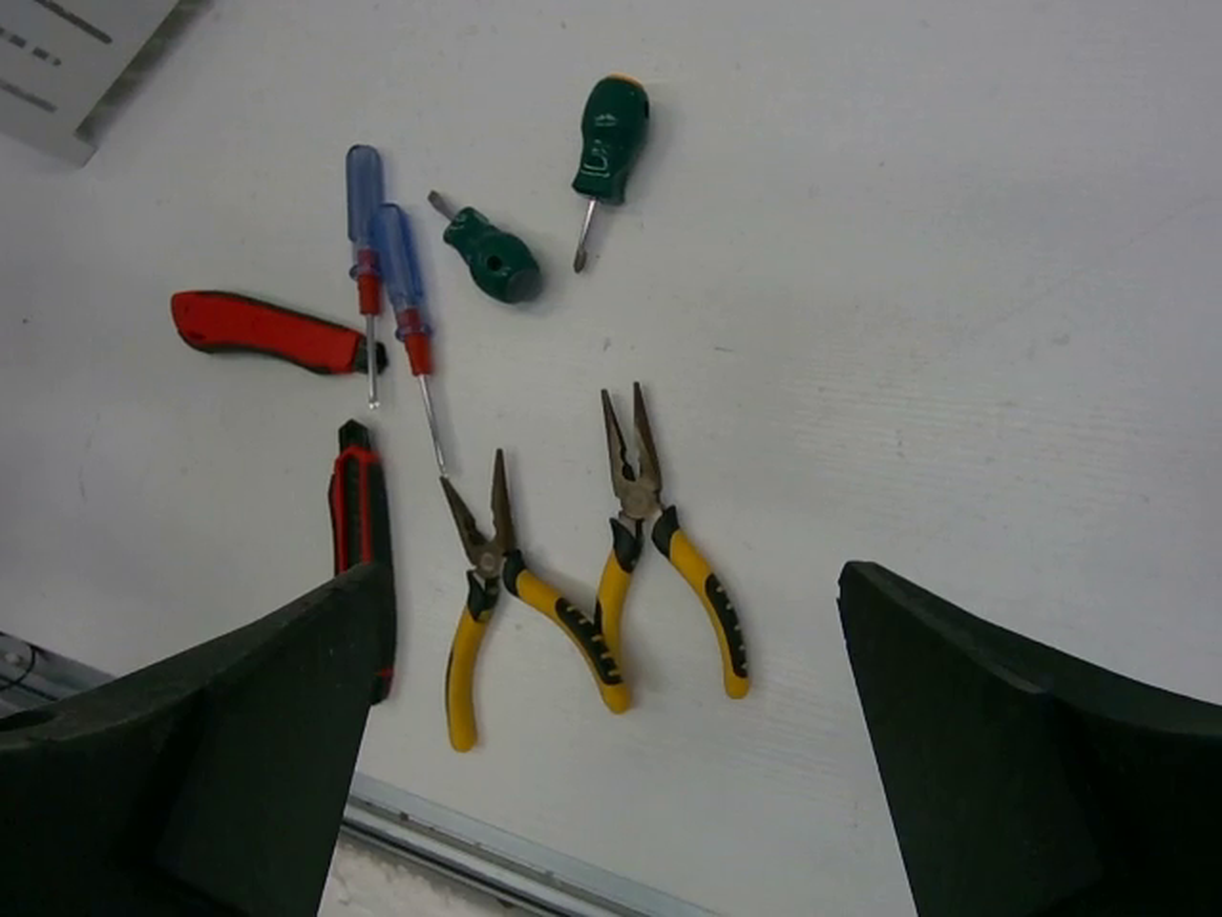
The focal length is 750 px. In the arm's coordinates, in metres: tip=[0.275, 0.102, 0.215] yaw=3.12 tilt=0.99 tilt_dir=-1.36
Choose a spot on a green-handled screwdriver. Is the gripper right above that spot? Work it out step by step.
Green-handled screwdriver: pixel (617, 106)
Going straight down, the gripper lands at: (777, 559)
Offset right in the image ~ -0.065 m
Offset up in the image ~ 0.225 m
Image right, in the arm's axes = (cos(yaw), sin(yaw)) = (cos(3.12), sin(3.12)) = (-1.000, 0.022)
Image up, in the arm's axes = (-sin(yaw), cos(yaw)) = (-0.022, -1.000)
Move = offset right * image right + offset up * image up = -0.065 * (-1.000, 0.022) + 0.225 * (-0.022, -1.000) = (0.060, -0.226) m
Target = tip + move = (0.275, 0.102) + (0.060, -0.226) = (0.335, -0.124) m
Length of the move = sqrt(0.060**2 + (-0.226)**2) = 0.234 m
Lined up (within 0.02 m)? 0.234 >= 0.02, so no
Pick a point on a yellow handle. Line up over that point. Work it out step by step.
Yellow handle: pixel (524, 583)
Going straight down, the gripper lands at: (777, 559)
Offset right in the image ~ -0.125 m
Offset up in the image ~ -0.012 m
Image right, in the arm's axes = (cos(yaw), sin(yaw)) = (cos(3.12), sin(3.12)) = (-1.000, 0.022)
Image up, in the arm's axes = (-sin(yaw), cos(yaw)) = (-0.022, -1.000)
Move = offset right * image right + offset up * image up = -0.125 * (-1.000, 0.022) + (-0.012) * (-0.022, -1.000) = (0.125, 0.009) m
Target = tip + move = (0.275, 0.102) + (0.125, 0.009) = (0.400, 0.111) m
Length of the move = sqrt(0.125**2 + 0.009**2) = 0.125 m
Lined up already (within 0.02 m)? 0.125 >= 0.02, so no
